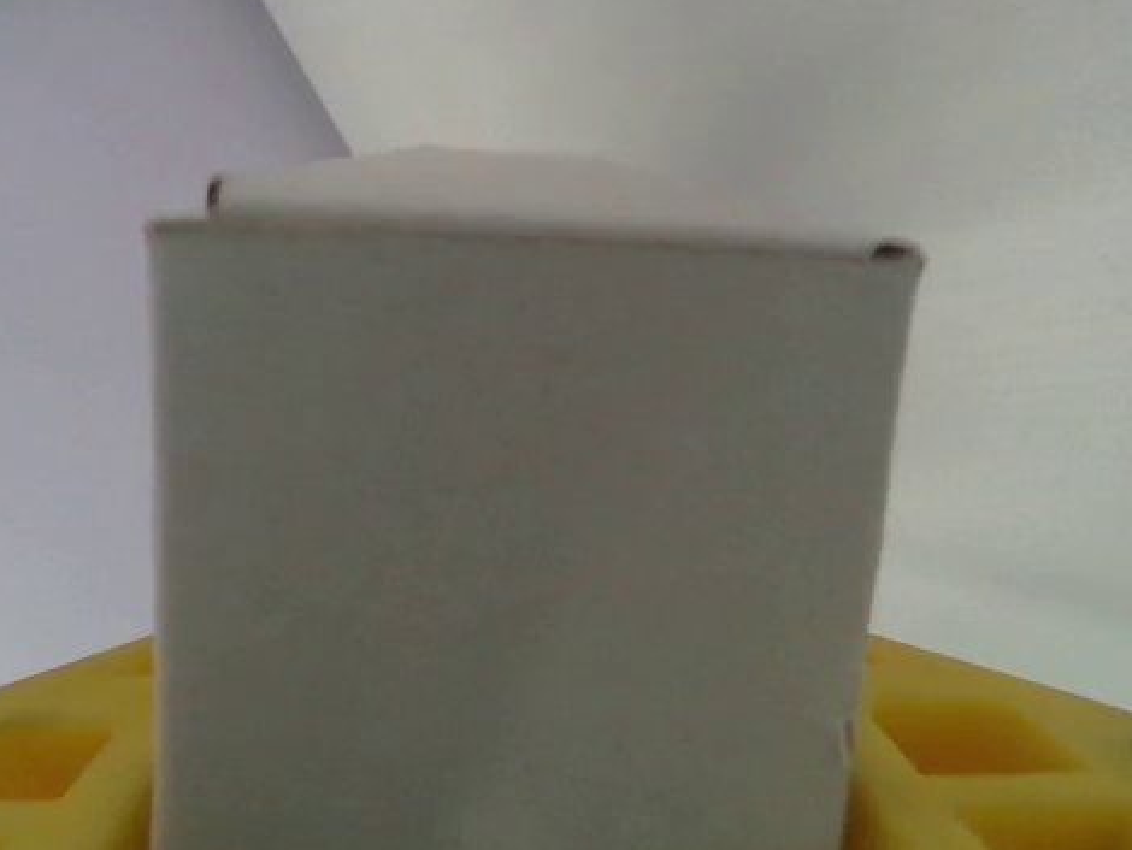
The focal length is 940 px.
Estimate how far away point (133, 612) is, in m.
0.69
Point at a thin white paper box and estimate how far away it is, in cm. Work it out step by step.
Location: (521, 441)
Edge pixels: (160, 512), (882, 512)
Size in pixels = 882 - 160 = 722 px
Real size ≈ 4.4 cm
Depth = focal length * real size / size in pixels = 940 * 4.4 / 722 = 5.7 cm
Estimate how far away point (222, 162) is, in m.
0.75
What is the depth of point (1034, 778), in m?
0.06
